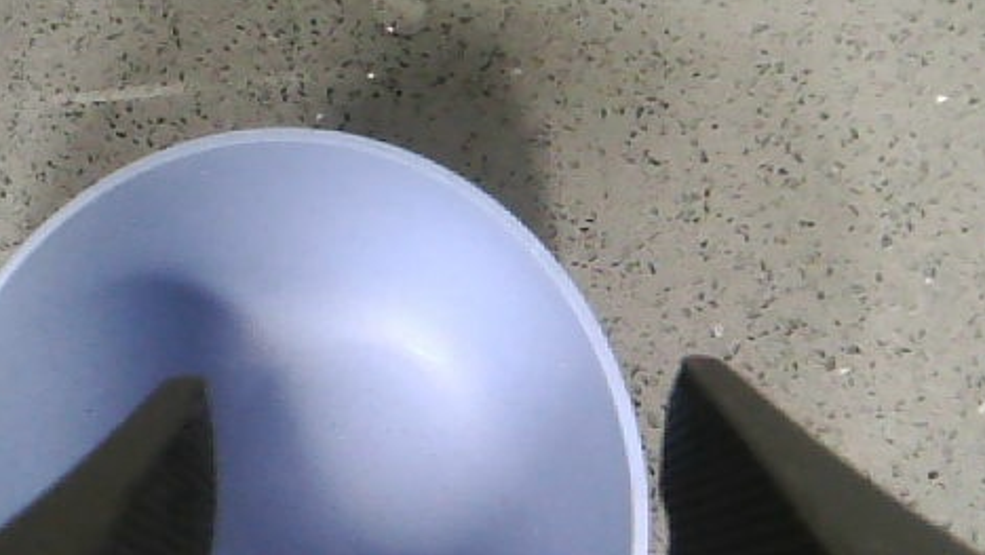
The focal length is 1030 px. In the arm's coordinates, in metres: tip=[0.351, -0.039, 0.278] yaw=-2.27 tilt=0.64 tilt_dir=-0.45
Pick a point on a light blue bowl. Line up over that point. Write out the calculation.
Light blue bowl: pixel (433, 482)
Where the gripper would land: (544, 439)
Gap right in the picture ≈ -0.032 m
Gap up in the picture ≈ -0.010 m
Picture right, in the arm's axes = (cos(yaw), sin(yaw)) = (cos(-2.27), sin(-2.27)) = (-0.644, -0.765)
Picture up, in the arm's axes = (-sin(yaw), cos(yaw)) = (0.765, -0.644)
Move = gap right * picture right + gap up * picture up = -0.032 * (-0.644, -0.765) + (-0.010) * (0.765, -0.644) = (0.013, 0.031) m
Goal = tip + move = (0.351, -0.039) + (0.013, 0.031) = (0.364, -0.008) m
Length of the move = sqrt(0.013^2 + 0.031^2) = 0.034 m
Lined up already (within 0.02 m)? 0.034 >= 0.02, so no
